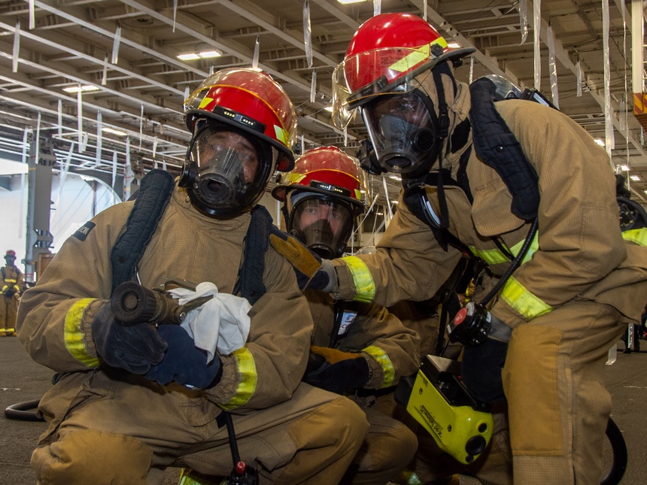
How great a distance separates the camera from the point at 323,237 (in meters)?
3.02

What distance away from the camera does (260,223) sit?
2.20 meters

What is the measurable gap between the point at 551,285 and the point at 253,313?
0.89m

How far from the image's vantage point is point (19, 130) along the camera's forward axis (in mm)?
15607

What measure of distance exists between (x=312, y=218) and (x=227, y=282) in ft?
3.56

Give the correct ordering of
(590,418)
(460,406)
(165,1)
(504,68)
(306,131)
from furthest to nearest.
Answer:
(306,131) → (504,68) → (165,1) → (460,406) → (590,418)

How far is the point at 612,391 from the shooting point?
6186 millimetres

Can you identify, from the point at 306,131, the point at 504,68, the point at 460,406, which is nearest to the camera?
the point at 460,406

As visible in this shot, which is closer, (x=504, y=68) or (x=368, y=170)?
(x=368, y=170)

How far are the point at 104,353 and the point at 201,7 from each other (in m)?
7.91

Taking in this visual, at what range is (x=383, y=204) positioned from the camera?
22.4 m

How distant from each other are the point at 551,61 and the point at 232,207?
421 centimetres

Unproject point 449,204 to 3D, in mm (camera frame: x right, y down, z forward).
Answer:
(410, -125, 2175)

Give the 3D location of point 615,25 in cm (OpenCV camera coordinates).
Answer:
(398, -295, 914)

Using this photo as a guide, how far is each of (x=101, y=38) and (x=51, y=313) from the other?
9.37 m

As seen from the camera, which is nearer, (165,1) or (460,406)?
(460,406)

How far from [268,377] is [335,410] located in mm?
251

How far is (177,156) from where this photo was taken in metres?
18.2

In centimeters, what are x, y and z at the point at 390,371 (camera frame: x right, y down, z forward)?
(27, 51, 263)

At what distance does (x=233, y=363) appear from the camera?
1.78 m

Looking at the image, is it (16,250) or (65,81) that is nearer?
(65,81)

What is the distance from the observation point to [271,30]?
8875 millimetres

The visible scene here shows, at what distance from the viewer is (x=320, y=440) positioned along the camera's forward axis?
1905 millimetres
